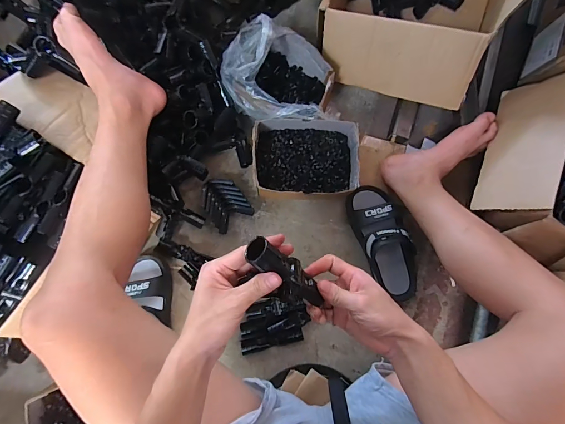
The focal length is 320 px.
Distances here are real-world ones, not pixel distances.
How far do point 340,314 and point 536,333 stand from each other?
0.863 feet

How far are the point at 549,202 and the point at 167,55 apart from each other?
0.73 m

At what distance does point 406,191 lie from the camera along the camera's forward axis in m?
0.65

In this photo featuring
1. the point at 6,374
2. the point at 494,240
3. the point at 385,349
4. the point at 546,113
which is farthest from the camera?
the point at 6,374

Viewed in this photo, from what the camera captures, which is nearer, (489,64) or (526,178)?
(526,178)

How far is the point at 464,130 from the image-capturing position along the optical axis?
0.64m

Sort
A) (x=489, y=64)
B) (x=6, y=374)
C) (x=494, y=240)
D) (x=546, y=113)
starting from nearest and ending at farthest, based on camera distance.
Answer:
(x=494, y=240) < (x=546, y=113) < (x=6, y=374) < (x=489, y=64)

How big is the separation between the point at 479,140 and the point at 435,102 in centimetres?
11.7

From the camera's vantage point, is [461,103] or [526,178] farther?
[461,103]

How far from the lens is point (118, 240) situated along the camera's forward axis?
1.590ft

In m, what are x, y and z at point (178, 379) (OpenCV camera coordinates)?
(-0.104, 0.167, 0.320)

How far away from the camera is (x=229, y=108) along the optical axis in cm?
68.4

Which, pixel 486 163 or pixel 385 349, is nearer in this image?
pixel 385 349

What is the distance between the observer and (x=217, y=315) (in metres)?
0.33

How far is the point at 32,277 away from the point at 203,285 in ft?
1.30

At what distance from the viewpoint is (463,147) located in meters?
0.65

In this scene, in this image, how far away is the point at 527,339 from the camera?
426 millimetres

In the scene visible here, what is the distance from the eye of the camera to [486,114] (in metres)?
0.64

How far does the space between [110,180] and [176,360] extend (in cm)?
31.4

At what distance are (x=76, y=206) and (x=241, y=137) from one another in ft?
1.13

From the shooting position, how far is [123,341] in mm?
432

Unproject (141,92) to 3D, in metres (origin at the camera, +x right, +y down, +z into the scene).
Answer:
(-0.258, -0.218, 0.586)

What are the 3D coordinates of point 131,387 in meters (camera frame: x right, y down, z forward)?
(-0.202, 0.235, 0.430)
